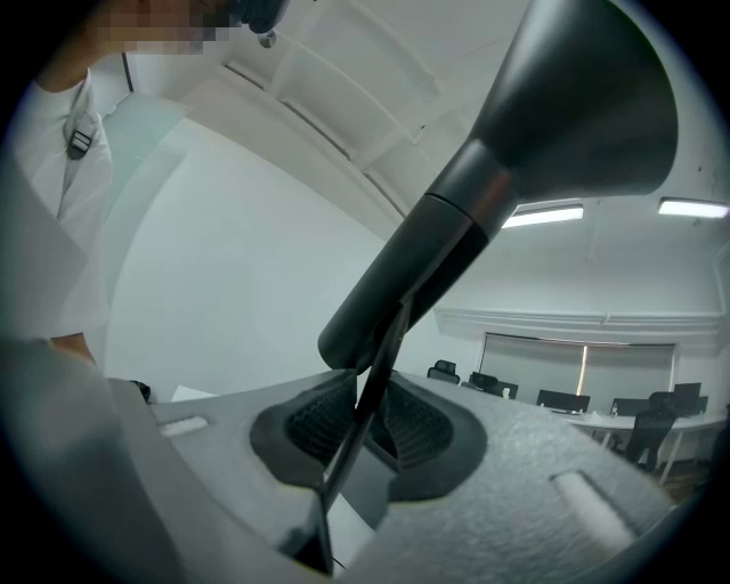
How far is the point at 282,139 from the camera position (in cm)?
161.8

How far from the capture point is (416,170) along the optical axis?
7.098 feet

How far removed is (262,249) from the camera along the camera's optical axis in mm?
1291

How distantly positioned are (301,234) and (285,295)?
0.599 metres

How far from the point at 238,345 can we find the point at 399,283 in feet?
4.821

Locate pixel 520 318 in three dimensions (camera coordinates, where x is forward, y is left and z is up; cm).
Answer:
(223.2, -248.5, -49.1)

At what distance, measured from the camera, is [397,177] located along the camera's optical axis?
2.393 meters

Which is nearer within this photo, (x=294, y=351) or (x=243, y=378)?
(x=243, y=378)

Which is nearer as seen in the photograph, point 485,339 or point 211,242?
point 211,242

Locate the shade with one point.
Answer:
(549,124)

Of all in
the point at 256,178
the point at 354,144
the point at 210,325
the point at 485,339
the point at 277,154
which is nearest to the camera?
the point at 210,325

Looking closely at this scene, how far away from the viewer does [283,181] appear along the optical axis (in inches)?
56.64

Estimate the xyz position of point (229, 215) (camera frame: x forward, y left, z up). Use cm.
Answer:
(111.7, 111.4, 59.7)

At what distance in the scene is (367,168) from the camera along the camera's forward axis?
7.539 feet

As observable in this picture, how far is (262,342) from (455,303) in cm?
333.9

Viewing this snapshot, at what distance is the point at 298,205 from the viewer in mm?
1528

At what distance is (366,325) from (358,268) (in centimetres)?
187.8

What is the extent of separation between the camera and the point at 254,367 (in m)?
1.145
